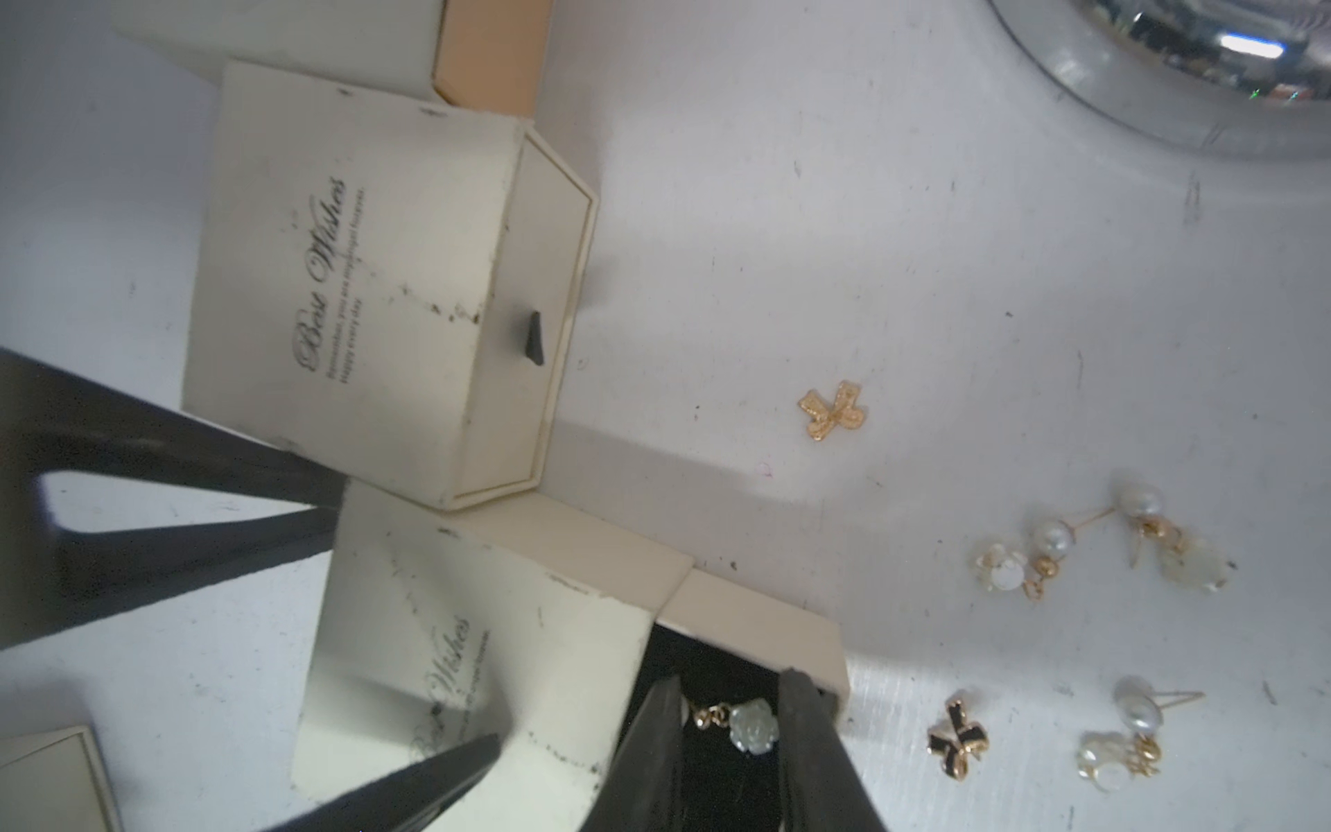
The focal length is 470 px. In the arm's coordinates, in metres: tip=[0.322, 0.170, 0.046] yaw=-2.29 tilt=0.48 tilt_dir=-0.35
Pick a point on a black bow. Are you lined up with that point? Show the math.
Black bow: at (964, 731)
Going straight down, the gripper lands at: (725, 620)
Gap right in the image ≈ 0.060 m
Gap up in the image ≈ -0.022 m
Image right, in the arm's axes = (cos(yaw), sin(yaw)) = (cos(-2.29), sin(-2.29)) = (-0.659, -0.752)
Image up, in the arm's axes = (-sin(yaw), cos(yaw)) = (0.752, -0.659)
Move = gap right × image right + gap up × image up = 0.060 × (-0.659, -0.752) + (-0.022) × (0.752, -0.659) = (-0.056, -0.031) m
Goal = tip + move = (0.322, 0.170) + (-0.056, -0.031) = (0.266, 0.139) m
Distance to move = √((-0.056)² + (-0.031)²) = 0.064 m
Lined up (within 0.02 m)? 0.064 ≥ 0.02, so no
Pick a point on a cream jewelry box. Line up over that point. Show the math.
Cream jewelry box: at (462, 648)
Going straight down, the gripper lands at: (725, 620)
Gap right in the image ≈ -0.057 m
Gap up in the image ≈ 0.003 m
Image right, in the arm's axes = (cos(yaw), sin(yaw)) = (cos(-2.29), sin(-2.29)) = (-0.659, -0.752)
Image up, in the arm's axes = (-sin(yaw), cos(yaw)) = (0.752, -0.659)
Move = gap right × image right + gap up × image up = -0.057 × (-0.659, -0.752) + 0.003 × (0.752, -0.659) = (0.040, 0.041) m
Goal = tip + move = (0.322, 0.170) + (0.040, 0.041) = (0.362, 0.211) m
Distance to move = √(0.040² + 0.041²) = 0.057 m
Already lined up (within 0.02 m)? 0.057 ≥ 0.02, so no
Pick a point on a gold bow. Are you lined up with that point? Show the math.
Gold bow: at (832, 411)
Going straight down, the gripper lands at: (725, 620)
Gap right in the image ≈ 0.028 m
Gap up in the image ≈ 0.054 m
Image right, in the arm's axes = (cos(yaw), sin(yaw)) = (cos(-2.29), sin(-2.29)) = (-0.659, -0.752)
Image up, in the arm's axes = (-sin(yaw), cos(yaw)) = (0.752, -0.659)
Move = gap right × image right + gap up × image up = 0.028 × (-0.659, -0.752) + 0.054 × (0.752, -0.659) = (0.022, -0.057) m
Goal = tip + move = (0.322, 0.170) + (0.022, -0.057) = (0.344, 0.113) m
Distance to move = √(0.022² + (-0.057)²) = 0.061 m
Lined up (within 0.02 m)? 0.061 ≥ 0.02, so no
